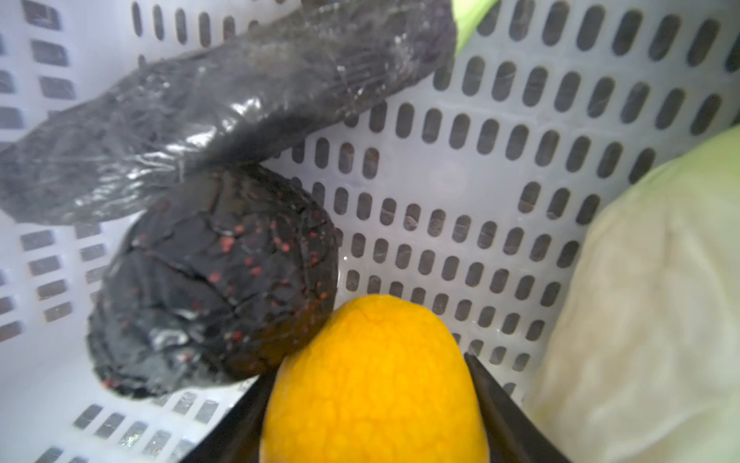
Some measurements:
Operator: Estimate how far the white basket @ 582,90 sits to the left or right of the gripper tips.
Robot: 0.065 meters to the right
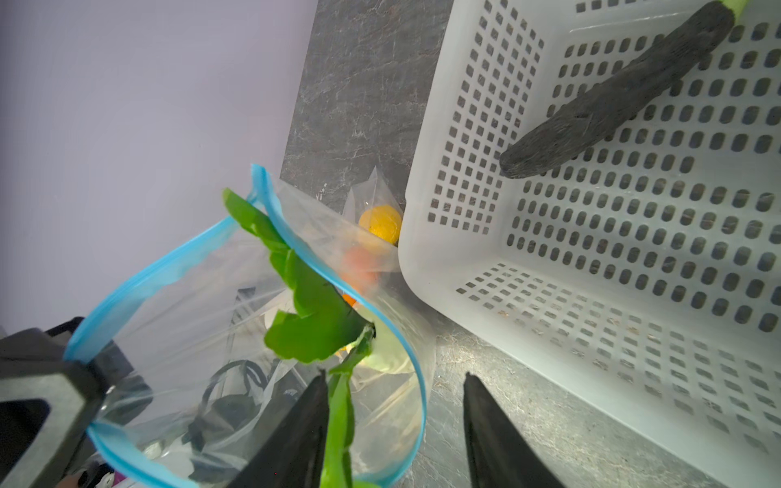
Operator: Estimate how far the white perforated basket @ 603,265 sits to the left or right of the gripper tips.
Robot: 0.166 meters to the right
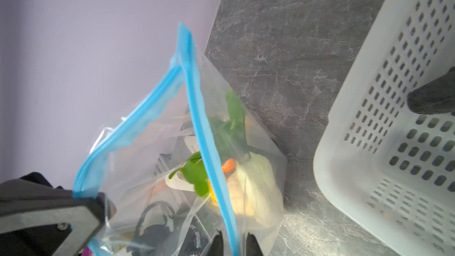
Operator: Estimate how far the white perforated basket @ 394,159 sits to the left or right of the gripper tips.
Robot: 0.192 meters to the right
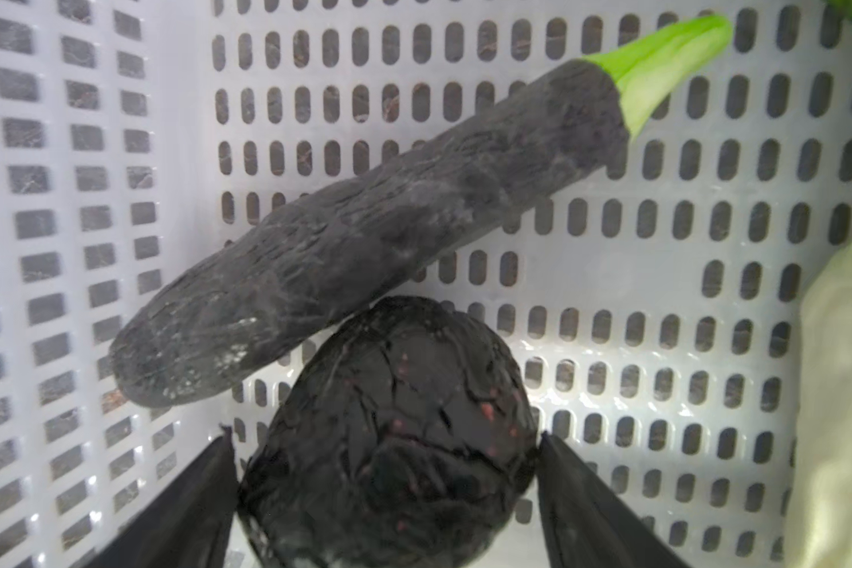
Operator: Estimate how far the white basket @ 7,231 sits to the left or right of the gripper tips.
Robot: 0.089 meters to the left
